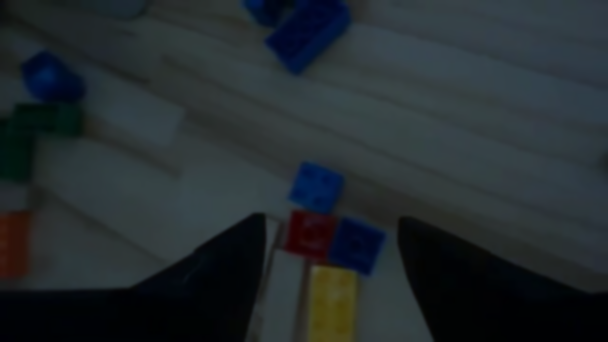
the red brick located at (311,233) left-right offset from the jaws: Left 7 millimeters.
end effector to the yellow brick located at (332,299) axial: 76 millimeters.
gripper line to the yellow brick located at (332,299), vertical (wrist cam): Down 104 millimeters.
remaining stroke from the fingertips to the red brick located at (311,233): 99 millimeters.
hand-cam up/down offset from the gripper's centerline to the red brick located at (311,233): Down 64 millimeters.
